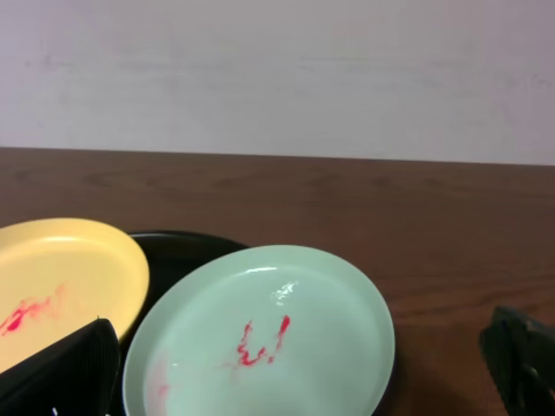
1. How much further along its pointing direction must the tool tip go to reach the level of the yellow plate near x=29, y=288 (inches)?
The axial distance from the jaws to the yellow plate near x=29, y=288 is 7.2 in.
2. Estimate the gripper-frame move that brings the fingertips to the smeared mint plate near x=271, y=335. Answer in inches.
In the end effector's own frame, reaching the smeared mint plate near x=271, y=335 takes a move of 0.6 in left, 5.2 in down and 5.6 in forward.
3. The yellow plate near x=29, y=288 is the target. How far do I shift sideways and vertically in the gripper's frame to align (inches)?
The alignment correction needed for the yellow plate near x=29, y=288 in the gripper frame is 8.8 in left and 4.8 in down.
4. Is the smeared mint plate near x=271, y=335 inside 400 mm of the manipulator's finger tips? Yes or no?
Yes.
